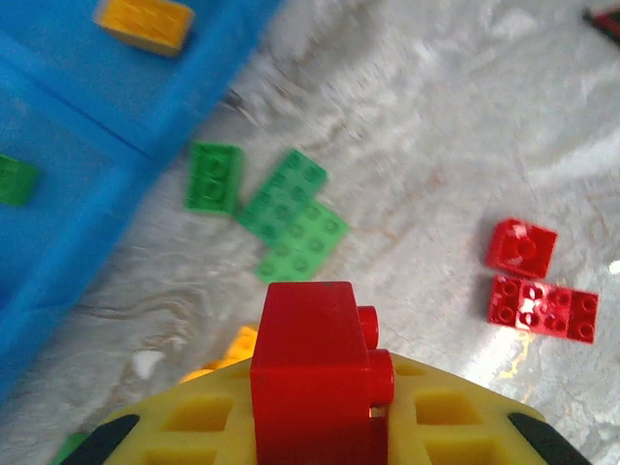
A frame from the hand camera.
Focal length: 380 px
what's the real distance the surface at (500,47) to the surface at (553,347)
Roughly is fine.
216 millimeters
Give the depth of the surface at (277,153) relative to the camera. Roughly is fine.
279 millimeters
Range to the surface at (38,312)? Roughly is fine.
224 millimeters
The surface at (81,304): less than 700 millimeters from camera? (Y/N)
Y
Please verify whether the lens is less than 440 millimeters from the surface at (21,153). (Y/N)
Y
